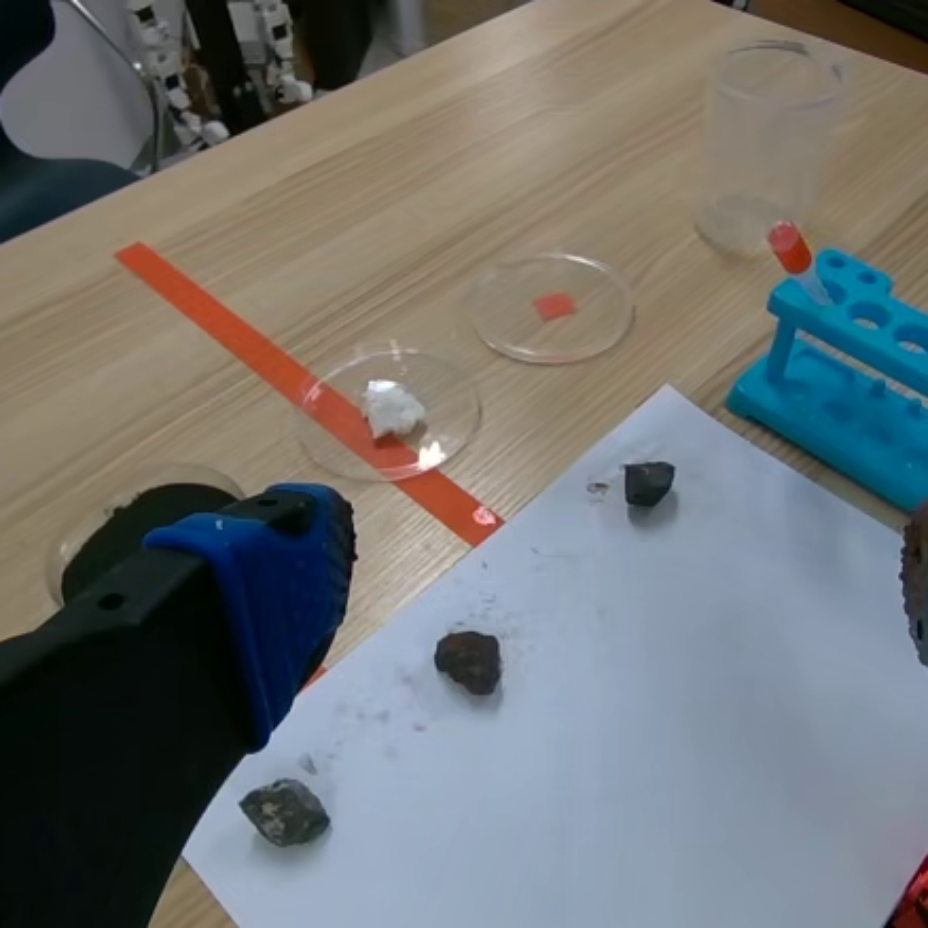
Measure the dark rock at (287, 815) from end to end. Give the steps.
Physical size ≈ 2.4 cm
Edges: (267, 785), (305, 842)
Size in the image = √((305 − 267)² + (842 − 785)²) = 69 px
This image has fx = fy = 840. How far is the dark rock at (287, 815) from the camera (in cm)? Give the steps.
Depth = focal length × physical size / size in the image = 840 × 2.4 / 69 = 29.2 cm
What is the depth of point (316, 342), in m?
0.455
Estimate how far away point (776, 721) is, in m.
0.321
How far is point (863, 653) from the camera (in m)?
0.339
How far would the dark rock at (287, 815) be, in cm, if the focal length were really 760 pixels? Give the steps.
Depth = focal length × physical size / size in the image = 760 × 2.4 / 69 = 26.4 cm
